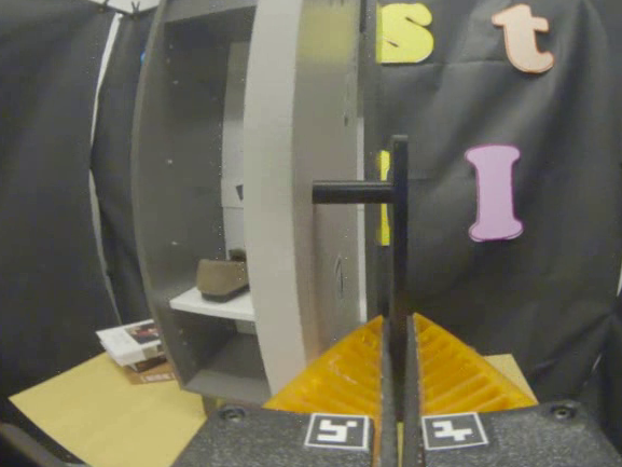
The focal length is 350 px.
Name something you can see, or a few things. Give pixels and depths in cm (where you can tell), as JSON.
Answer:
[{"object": "shoe cabinet door", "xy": [298, 146]}, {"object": "white shelf", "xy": [213, 305], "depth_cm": 58.4}, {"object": "light wooden table", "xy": [111, 427]}, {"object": "grey shoe cabinet", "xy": [182, 167], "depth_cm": 64.0}]

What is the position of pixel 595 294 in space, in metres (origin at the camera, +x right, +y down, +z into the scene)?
(0.863, 0.261, 0.831)

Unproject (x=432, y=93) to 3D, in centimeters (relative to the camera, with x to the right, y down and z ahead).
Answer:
(33.2, -45.3, 87.9)

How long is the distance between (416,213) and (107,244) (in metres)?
1.10

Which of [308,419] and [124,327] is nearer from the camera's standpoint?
[308,419]

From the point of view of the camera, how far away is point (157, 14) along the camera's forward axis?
46.0 centimetres

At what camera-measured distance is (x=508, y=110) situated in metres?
0.82

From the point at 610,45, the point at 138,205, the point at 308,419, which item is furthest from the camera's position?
the point at 610,45

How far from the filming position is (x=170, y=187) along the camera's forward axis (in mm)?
607

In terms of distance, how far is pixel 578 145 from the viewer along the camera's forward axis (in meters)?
0.77

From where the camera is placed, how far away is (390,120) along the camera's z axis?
0.92m

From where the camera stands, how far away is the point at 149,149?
0.54 meters

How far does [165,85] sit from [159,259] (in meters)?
0.34

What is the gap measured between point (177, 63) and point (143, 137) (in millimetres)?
183

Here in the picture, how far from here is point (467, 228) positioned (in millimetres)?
905

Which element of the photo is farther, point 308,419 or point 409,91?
point 409,91

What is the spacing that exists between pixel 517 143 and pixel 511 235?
0.30 metres

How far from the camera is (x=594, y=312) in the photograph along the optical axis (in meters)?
0.84
